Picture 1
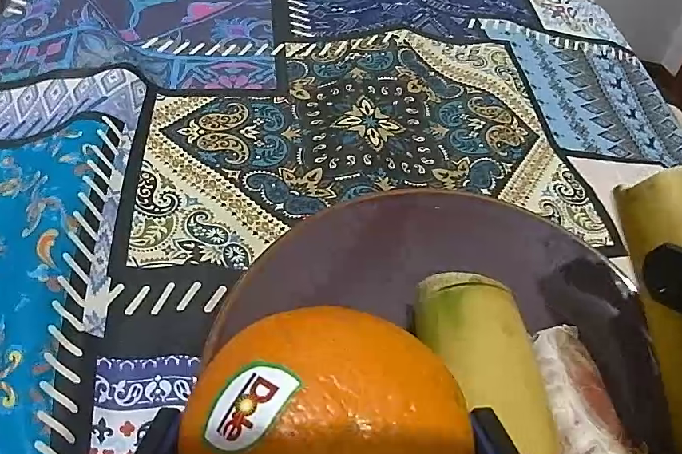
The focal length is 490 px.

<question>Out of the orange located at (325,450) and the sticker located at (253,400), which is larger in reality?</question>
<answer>The orange</answer>
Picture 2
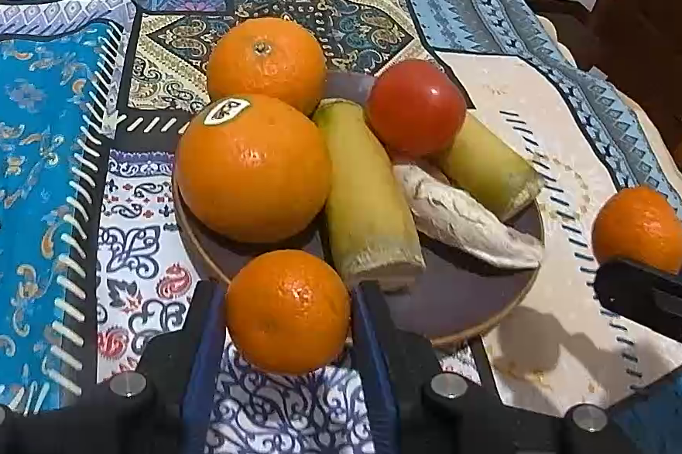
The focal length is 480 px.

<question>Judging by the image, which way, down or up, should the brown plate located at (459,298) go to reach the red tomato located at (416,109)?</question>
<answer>Up</answer>
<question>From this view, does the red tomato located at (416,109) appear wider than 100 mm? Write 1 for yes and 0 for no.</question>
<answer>0</answer>
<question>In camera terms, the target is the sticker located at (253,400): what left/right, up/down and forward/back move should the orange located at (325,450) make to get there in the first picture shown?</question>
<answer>Left 13 mm, then up 8 mm, then forward 4 mm</answer>
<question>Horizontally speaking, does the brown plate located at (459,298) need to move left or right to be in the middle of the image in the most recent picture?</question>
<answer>Left</answer>
